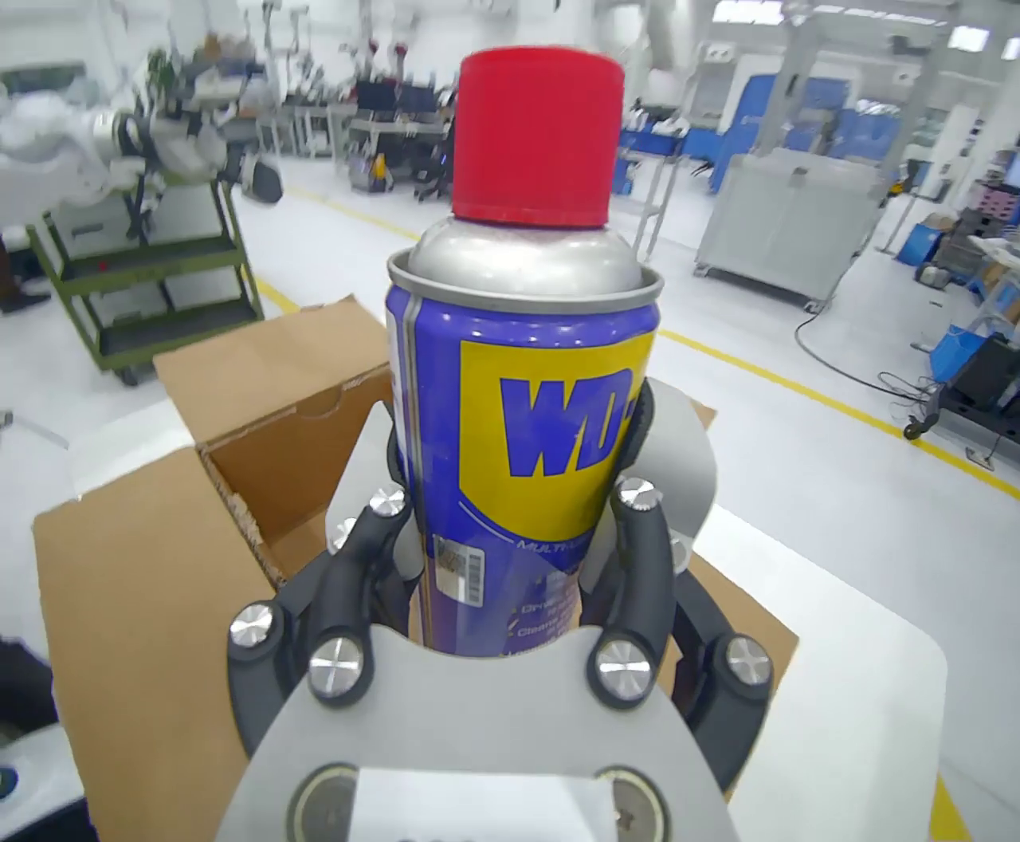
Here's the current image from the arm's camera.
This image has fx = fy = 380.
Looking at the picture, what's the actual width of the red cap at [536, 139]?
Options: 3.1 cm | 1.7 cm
3.1 cm
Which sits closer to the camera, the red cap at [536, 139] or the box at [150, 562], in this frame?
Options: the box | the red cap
the red cap
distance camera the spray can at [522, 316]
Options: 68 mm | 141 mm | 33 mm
68 mm
